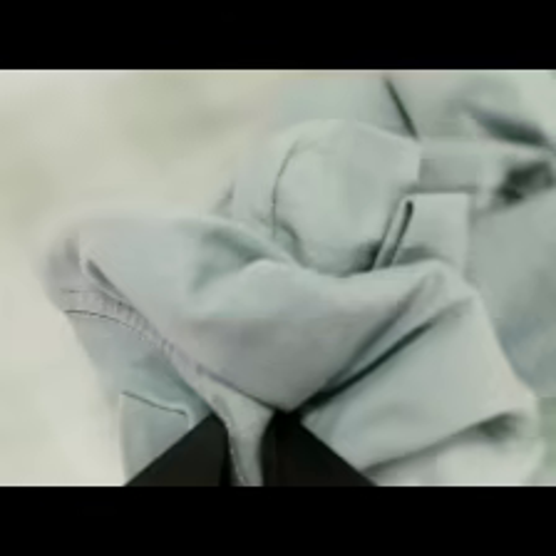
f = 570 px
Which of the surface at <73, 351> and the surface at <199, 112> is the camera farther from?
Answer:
surface at <73, 351>
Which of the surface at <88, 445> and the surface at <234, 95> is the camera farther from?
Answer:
surface at <88, 445>
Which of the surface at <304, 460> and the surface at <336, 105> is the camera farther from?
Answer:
surface at <336, 105>
